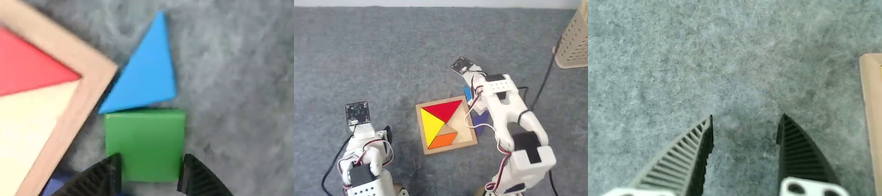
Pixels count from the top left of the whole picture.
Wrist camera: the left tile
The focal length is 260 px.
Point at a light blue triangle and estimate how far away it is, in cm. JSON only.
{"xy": [147, 77], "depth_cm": 10.9}
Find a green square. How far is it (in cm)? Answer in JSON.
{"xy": [147, 140], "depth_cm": 11.9}
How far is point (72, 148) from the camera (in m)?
0.125
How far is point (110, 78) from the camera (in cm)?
10.6
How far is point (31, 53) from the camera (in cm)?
9.9
